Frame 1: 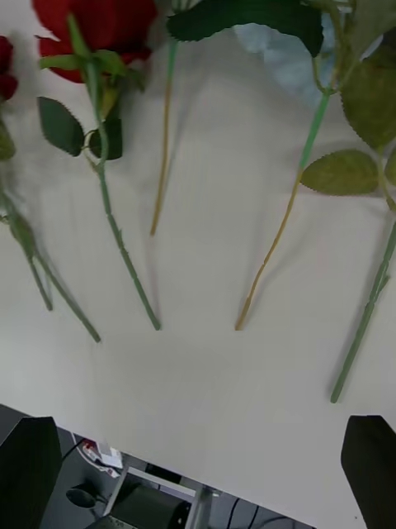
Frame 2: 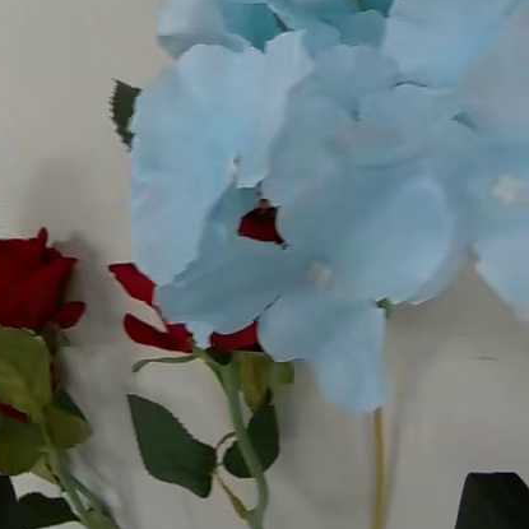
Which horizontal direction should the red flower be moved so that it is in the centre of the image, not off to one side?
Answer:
Right.
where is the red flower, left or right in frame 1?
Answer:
Left.
